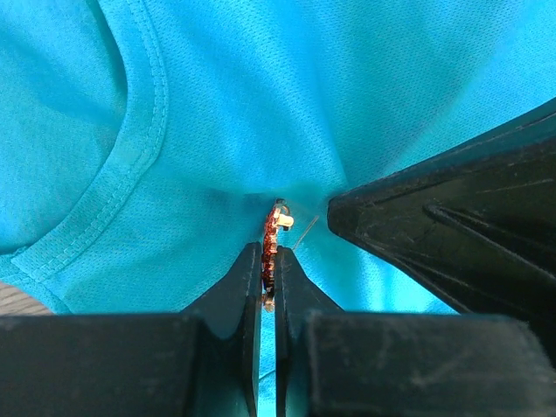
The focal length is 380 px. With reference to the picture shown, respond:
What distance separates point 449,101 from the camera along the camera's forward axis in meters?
0.177

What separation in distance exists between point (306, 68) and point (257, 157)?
0.042 meters

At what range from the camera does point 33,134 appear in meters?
0.135

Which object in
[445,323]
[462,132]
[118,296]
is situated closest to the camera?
[445,323]

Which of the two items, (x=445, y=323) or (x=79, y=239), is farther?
(x=79, y=239)

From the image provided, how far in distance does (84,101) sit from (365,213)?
10.9 cm

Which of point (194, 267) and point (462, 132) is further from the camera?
point (462, 132)

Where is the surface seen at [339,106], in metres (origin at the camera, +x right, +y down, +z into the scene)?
(0.027, -0.044, 0.164)

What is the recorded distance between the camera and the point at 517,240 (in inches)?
3.83

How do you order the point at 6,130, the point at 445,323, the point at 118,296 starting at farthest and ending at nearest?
the point at 118,296 → the point at 6,130 → the point at 445,323

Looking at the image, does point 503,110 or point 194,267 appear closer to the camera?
point 194,267

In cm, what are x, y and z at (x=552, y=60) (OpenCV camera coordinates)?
(13.8, -7.4, 19.0)

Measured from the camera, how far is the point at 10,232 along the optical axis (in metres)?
0.138

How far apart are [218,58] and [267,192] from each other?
5.7 cm

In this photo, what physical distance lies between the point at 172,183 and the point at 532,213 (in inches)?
4.71

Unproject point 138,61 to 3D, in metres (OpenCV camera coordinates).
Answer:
(-0.051, -0.054, 0.138)

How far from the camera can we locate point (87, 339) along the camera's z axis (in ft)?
0.107

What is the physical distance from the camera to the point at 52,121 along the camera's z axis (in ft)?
0.447

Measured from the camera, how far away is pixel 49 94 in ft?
0.441

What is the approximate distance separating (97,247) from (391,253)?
111 mm

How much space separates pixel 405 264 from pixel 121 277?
0.359 ft

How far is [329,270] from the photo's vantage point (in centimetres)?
17.1

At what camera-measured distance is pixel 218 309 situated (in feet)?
0.275
